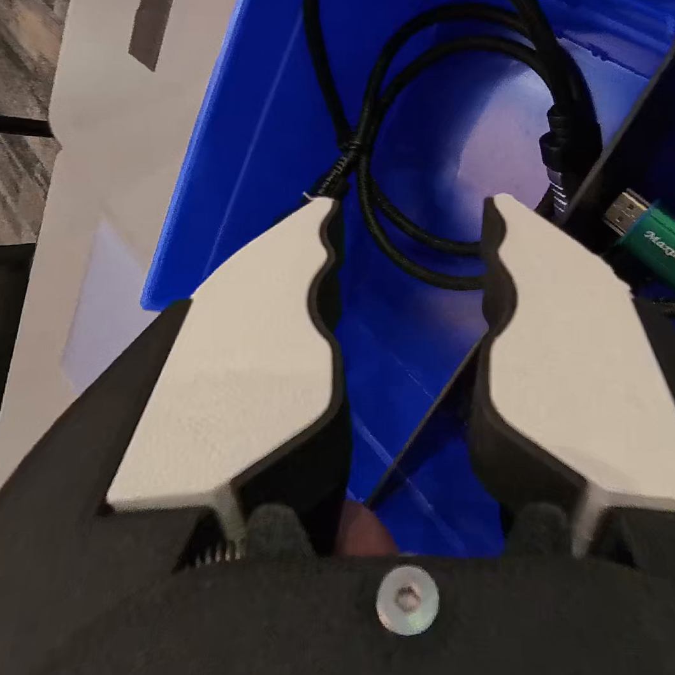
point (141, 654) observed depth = 54 millimeters
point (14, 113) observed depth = 2566 millimeters
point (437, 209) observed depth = 253 millimeters
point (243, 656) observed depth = 53 millimeters
